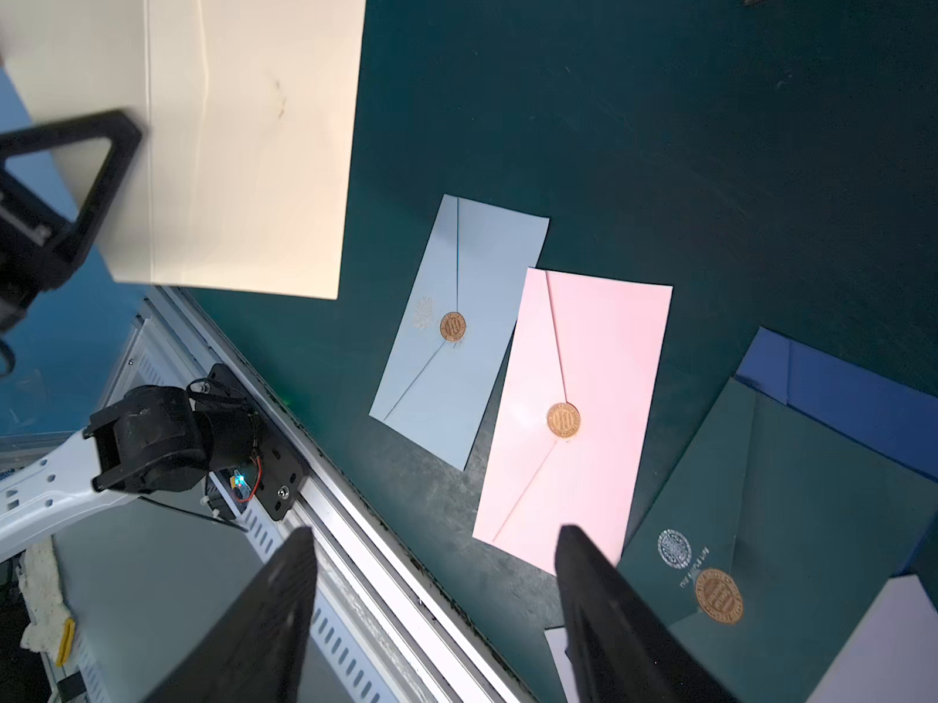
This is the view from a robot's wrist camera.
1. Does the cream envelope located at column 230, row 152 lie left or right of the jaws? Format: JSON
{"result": "left"}
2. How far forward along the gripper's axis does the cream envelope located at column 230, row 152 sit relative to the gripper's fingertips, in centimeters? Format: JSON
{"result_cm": 15.8}
